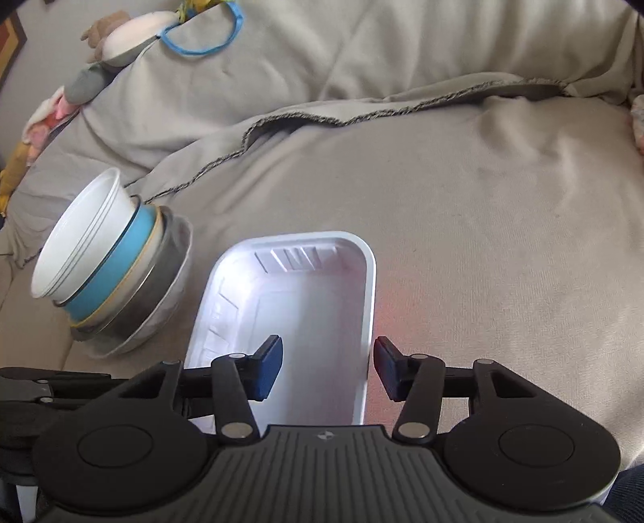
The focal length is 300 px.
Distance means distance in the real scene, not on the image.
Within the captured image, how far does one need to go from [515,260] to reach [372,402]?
0.137 metres

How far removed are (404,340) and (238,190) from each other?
279 millimetres

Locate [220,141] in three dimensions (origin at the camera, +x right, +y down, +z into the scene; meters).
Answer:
(-0.189, -0.233, 0.476)

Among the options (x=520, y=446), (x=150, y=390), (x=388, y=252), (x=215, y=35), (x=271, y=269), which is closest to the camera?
(x=520, y=446)

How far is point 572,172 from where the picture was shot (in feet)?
0.665

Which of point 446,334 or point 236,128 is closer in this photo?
point 446,334

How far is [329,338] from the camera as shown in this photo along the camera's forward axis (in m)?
0.165

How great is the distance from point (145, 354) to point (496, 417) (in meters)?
0.286

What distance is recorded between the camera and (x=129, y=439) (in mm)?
46

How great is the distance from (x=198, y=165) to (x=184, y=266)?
12.43 inches

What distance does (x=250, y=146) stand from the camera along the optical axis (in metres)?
0.432

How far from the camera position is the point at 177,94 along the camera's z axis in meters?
0.450

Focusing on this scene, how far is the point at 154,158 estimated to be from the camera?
0.531 m

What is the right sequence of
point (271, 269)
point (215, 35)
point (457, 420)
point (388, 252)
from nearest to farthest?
point (457, 420)
point (271, 269)
point (388, 252)
point (215, 35)

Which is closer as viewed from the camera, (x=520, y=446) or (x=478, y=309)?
(x=520, y=446)

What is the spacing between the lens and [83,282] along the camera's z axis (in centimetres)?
17.9

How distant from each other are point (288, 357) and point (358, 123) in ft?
1.098

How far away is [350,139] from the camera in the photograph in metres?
0.353

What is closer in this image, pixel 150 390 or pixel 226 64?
pixel 150 390

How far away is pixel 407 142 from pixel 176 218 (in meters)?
0.262

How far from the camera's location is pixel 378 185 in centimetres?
27.4

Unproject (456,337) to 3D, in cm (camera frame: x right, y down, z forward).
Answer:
(7.8, 4.0, 16.7)

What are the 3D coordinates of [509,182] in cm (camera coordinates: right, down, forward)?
(16.2, -7.9, 22.3)
